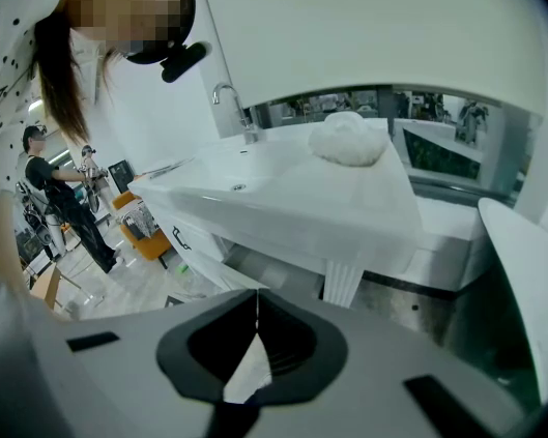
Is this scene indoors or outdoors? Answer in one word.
Indoors

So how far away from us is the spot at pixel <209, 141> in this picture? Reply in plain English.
The estimated depth of the spot at pixel <209, 141> from the camera is 0.812 m.

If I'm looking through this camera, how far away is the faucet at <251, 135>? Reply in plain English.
The camera sees the faucet at <251, 135> at a depth of 0.587 m.

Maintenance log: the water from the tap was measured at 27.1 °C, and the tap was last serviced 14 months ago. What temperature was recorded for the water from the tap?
The water from the tap was recorded at 27.1 °C.

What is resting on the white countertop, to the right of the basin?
A fluffy white bundle

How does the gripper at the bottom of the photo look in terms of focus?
Slightly blurry

